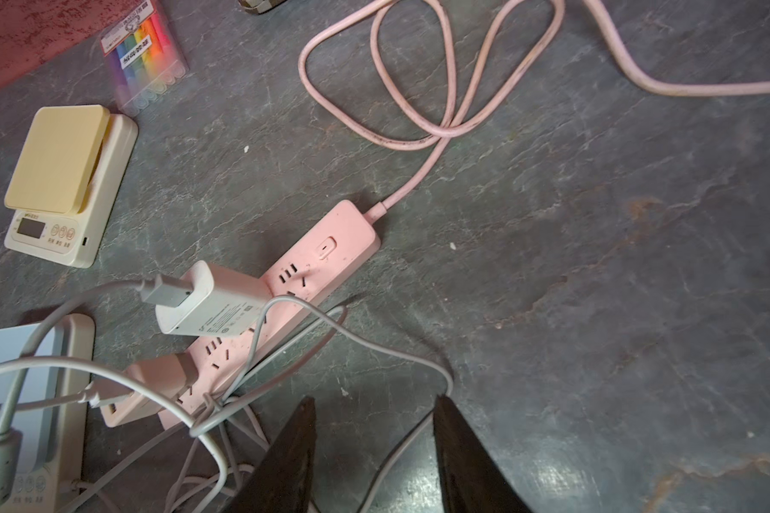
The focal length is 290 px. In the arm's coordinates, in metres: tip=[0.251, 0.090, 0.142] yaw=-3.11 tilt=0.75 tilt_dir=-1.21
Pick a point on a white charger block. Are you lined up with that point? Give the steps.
White charger block: at (219, 311)
Going straight down, the gripper lands at: (422, 366)
Offset right in the picture: about -0.126 m
Offset up in the picture: about 0.035 m
Picture right, in the arm's axes = (cos(yaw), sin(yaw)) = (cos(-3.11), sin(-3.11)) = (-1.000, -0.032)
Picture up, in the arm's axes = (-sin(yaw), cos(yaw)) = (0.032, -1.000)
Move = offset right * picture right + offset up * picture up = -0.126 * (-1.000, -0.032) + 0.035 * (0.032, -1.000) = (0.127, -0.031) m
Target = tip + move = (0.251, 0.090) + (0.127, -0.031) = (0.378, 0.059) m
Distance to move = sqrt(0.127^2 + (-0.031)^2) = 0.131 m
Lined up (within 0.02 m)? 0.131 >= 0.02, so no
